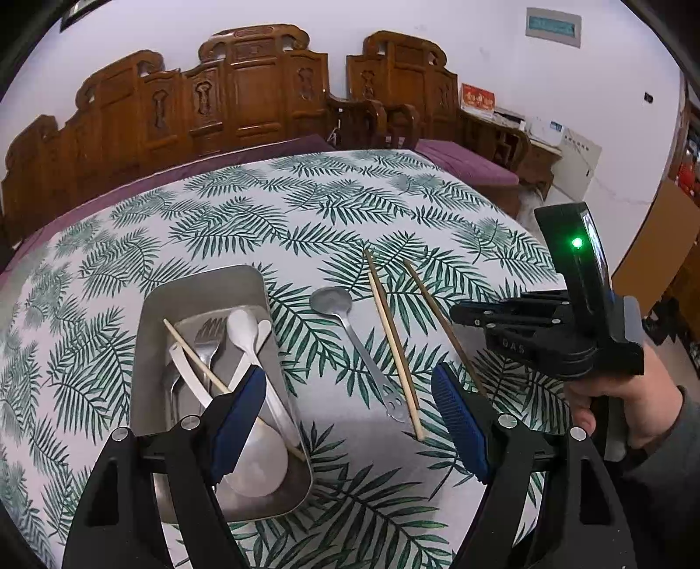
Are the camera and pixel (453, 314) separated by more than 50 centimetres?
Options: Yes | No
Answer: No
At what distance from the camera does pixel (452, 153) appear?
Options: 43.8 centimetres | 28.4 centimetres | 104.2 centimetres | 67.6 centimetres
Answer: 104.2 centimetres
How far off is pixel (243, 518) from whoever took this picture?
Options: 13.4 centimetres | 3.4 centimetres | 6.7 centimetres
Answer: 13.4 centimetres
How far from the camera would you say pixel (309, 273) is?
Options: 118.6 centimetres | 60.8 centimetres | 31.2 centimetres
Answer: 31.2 centimetres
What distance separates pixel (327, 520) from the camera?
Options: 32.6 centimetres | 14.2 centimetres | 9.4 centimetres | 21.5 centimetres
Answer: 14.2 centimetres
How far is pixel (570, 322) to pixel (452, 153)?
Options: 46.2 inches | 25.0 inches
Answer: 46.2 inches
